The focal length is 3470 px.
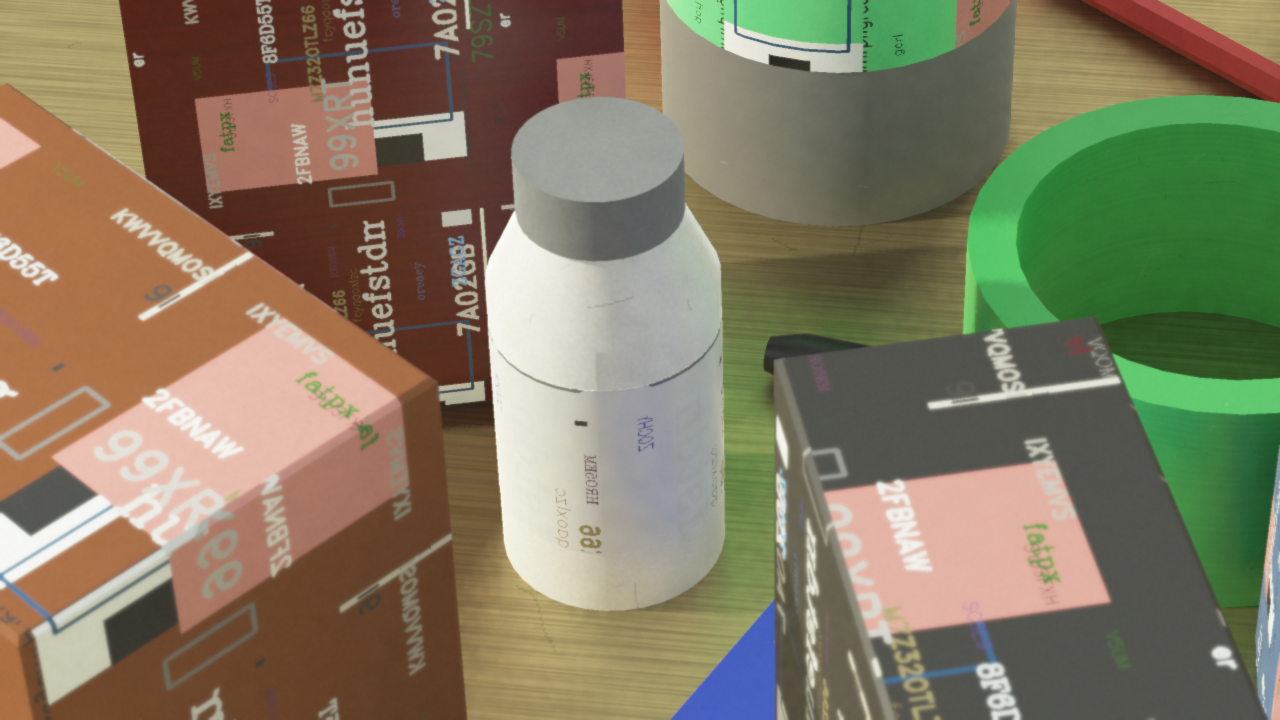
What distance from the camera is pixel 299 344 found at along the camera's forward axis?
424mm

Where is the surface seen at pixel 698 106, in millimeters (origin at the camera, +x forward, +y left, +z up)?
(729, -12, 53)

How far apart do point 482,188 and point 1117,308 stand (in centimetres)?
13.7

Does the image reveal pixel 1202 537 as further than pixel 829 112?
No

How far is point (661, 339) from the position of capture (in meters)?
0.607

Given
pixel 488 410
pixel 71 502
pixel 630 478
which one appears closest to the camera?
pixel 71 502

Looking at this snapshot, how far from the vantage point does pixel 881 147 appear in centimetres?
71.9

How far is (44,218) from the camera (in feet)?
1.456

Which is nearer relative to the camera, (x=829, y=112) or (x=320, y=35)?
(x=320, y=35)

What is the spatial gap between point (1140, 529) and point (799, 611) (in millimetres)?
50

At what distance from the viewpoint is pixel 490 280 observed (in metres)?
0.618

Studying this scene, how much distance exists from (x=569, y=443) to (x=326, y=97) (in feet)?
0.260

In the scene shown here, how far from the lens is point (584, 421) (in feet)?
2.021

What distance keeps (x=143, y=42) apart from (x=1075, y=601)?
0.957 feet

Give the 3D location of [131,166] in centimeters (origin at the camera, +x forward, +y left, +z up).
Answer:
(75.4, 11.0, 4.2)

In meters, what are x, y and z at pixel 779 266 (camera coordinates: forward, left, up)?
(0.722, -0.029, 0.019)

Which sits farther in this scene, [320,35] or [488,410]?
[488,410]

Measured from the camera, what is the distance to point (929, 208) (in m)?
0.734

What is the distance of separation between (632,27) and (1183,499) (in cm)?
21.4

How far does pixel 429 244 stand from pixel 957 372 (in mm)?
267

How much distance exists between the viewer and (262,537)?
409 millimetres

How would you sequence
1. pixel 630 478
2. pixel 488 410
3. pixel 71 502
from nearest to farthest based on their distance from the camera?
pixel 71 502 < pixel 630 478 < pixel 488 410

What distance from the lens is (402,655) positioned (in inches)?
17.33
